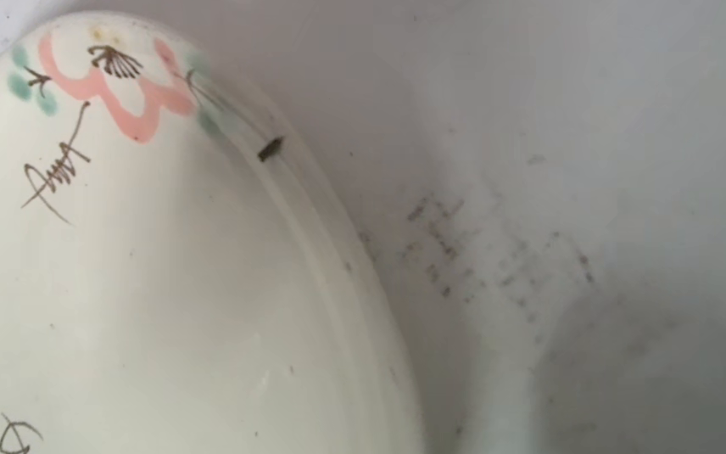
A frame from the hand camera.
From where this photo was taken, how far away is the surface at 238,367? 5.4 inches.
The surface at 234,120: more than 3 inches from the lens or not? Yes or no? Yes
How far is the surface at 335,428 from me, looking through this camera? I'd say 4.9 inches.
Camera distance of the surface at 622,304? The camera is 4.3 inches from the surface at 622,304.
